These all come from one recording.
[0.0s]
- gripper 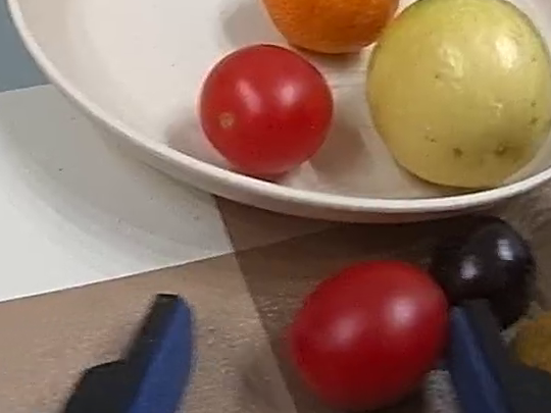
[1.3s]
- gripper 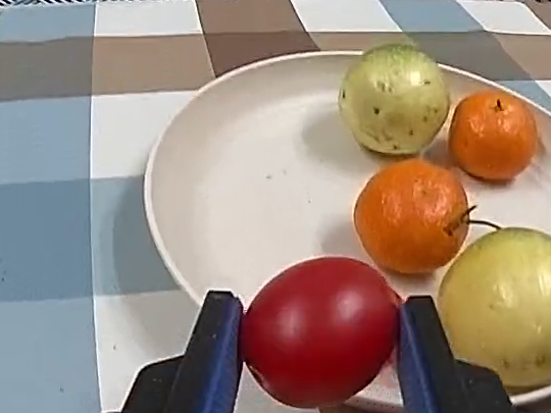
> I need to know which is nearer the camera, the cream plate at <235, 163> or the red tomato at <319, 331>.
The red tomato.
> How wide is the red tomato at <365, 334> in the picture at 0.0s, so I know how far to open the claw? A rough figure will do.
Roughly 3 cm.
